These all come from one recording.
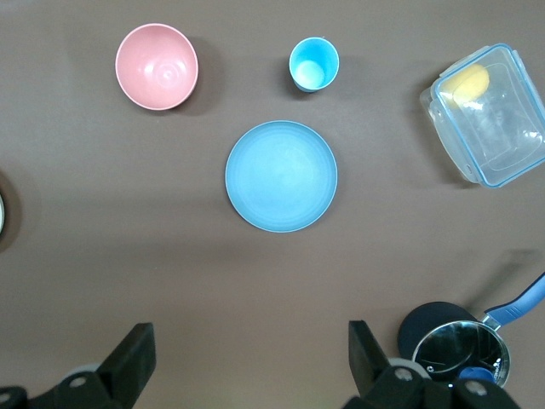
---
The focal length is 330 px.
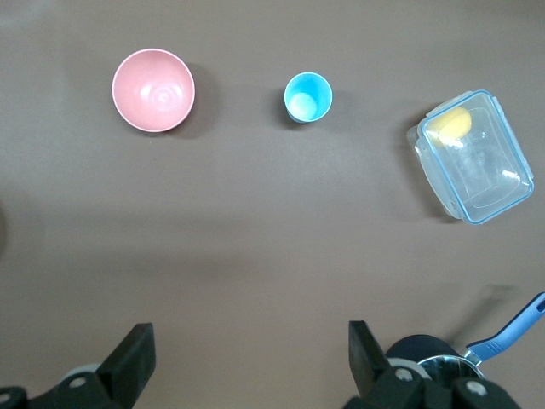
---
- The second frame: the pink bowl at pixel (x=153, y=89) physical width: 0.137 metres.
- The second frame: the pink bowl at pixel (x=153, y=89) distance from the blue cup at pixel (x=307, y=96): 0.273 metres.
